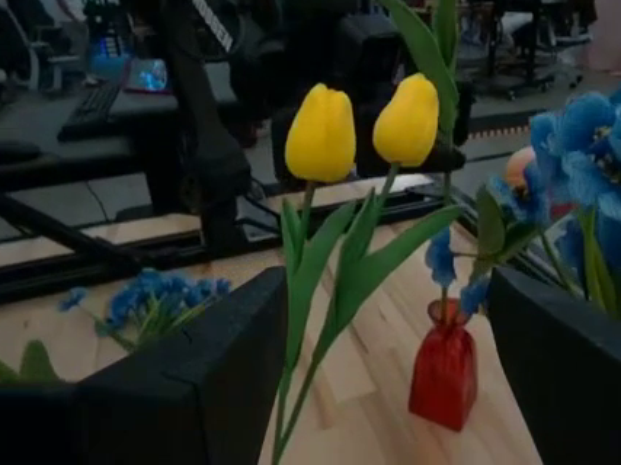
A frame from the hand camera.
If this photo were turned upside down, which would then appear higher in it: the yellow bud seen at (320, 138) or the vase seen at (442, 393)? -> the vase
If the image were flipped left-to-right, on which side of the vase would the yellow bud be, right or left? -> right
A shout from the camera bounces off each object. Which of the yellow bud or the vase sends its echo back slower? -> the vase
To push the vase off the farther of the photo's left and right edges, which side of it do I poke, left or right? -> right
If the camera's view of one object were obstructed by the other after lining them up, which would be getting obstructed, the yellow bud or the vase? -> the vase
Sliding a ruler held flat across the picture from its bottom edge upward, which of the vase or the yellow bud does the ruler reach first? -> the vase
